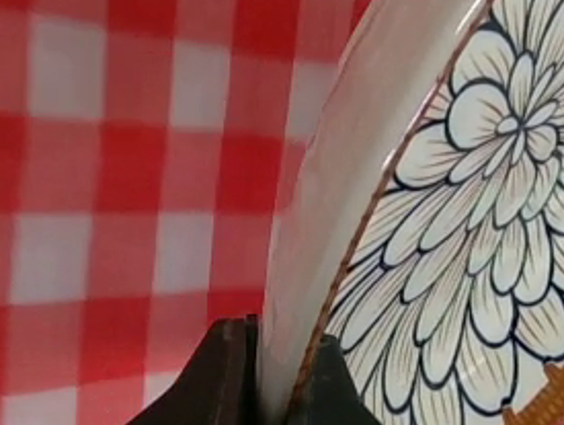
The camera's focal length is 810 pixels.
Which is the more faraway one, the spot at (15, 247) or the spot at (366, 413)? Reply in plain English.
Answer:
Between the spot at (15, 247) and the spot at (366, 413), the object deeper in the scene is the spot at (15, 247).
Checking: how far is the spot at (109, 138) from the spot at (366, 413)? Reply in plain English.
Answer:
The vector from the spot at (109, 138) to the spot at (366, 413) has a length of 0.206 m.
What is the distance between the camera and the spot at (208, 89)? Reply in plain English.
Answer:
The camera's distance to the spot at (208, 89) comes out to 0.312 m.
